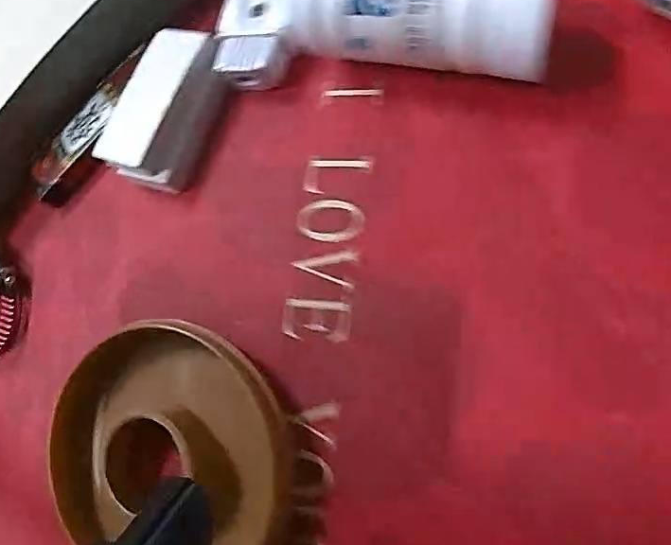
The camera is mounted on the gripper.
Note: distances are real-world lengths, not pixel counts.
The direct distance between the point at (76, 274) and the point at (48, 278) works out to 14 mm.
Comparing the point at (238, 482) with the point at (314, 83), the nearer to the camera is the point at (238, 482).
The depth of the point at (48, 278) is 183 mm.
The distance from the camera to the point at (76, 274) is 178 mm.
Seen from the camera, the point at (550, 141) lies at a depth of 139 mm.
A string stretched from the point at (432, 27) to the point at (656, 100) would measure 62 mm.
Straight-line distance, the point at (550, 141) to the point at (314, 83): 70 mm.
